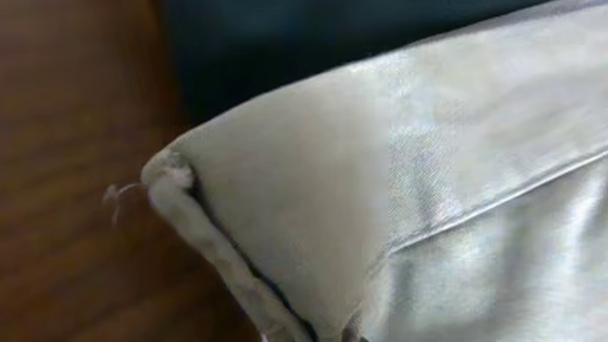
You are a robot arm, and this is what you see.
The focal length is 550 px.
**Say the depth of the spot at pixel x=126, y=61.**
about 4.2 inches

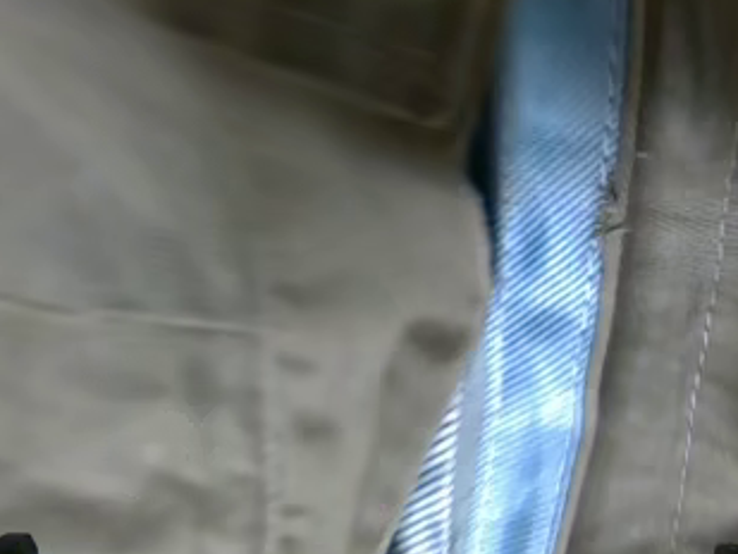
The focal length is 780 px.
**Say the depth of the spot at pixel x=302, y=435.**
about 5.2 inches

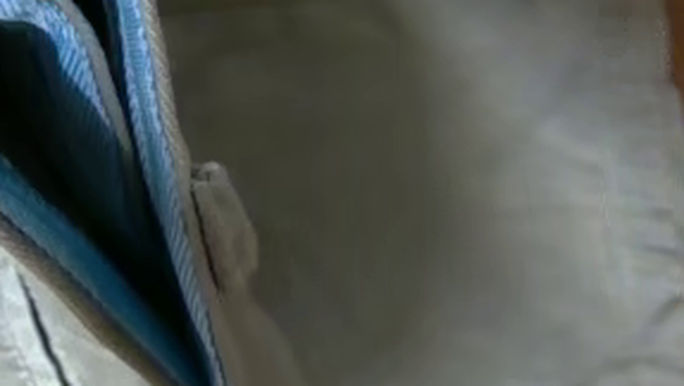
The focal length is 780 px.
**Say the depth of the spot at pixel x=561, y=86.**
about 11.3 inches

